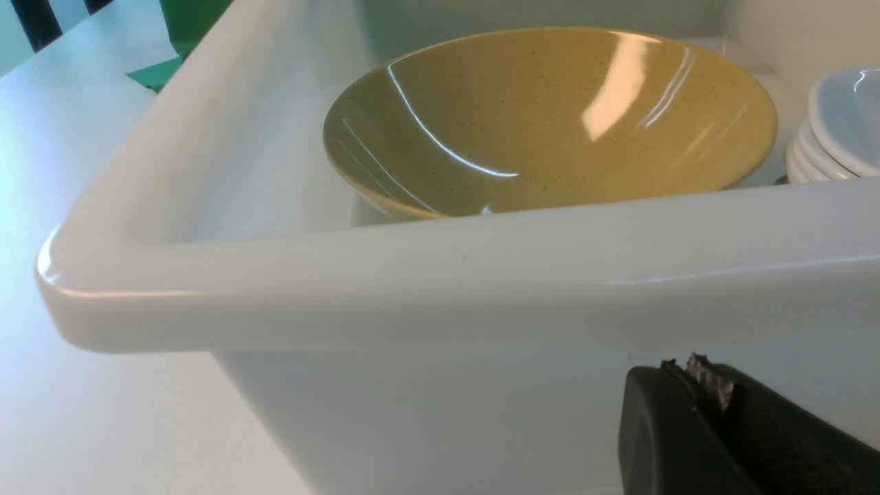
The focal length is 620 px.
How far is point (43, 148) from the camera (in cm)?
56.9
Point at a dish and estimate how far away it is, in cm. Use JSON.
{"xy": [526, 119], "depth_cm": 39.1}
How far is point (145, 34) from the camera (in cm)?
81.1
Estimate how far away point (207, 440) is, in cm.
29.1
